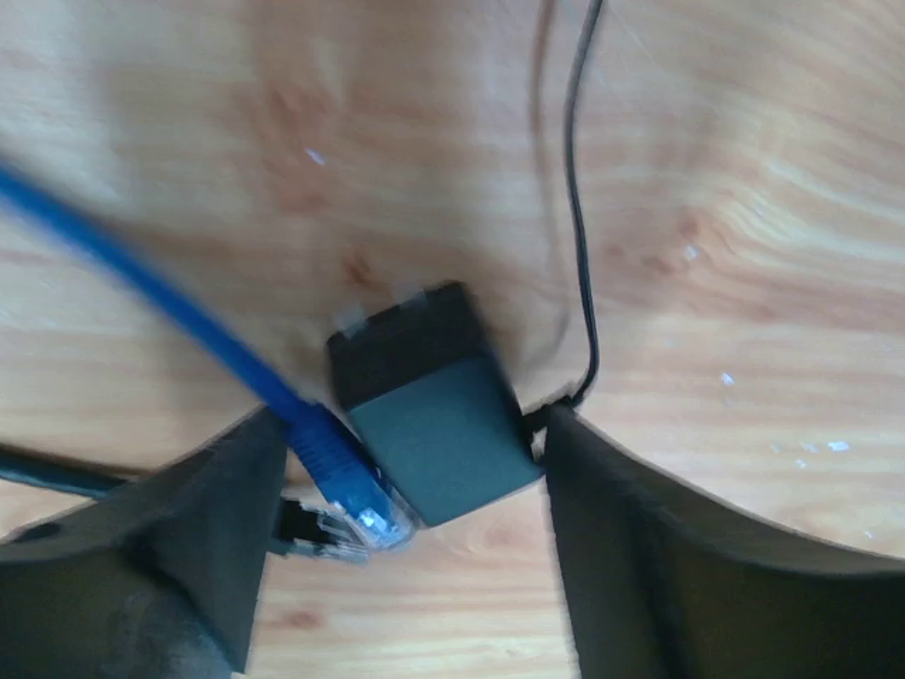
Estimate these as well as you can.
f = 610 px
Is the black power adapter inside 2 inches of the manipulator's finger tips? Return a boolean. Answer: true
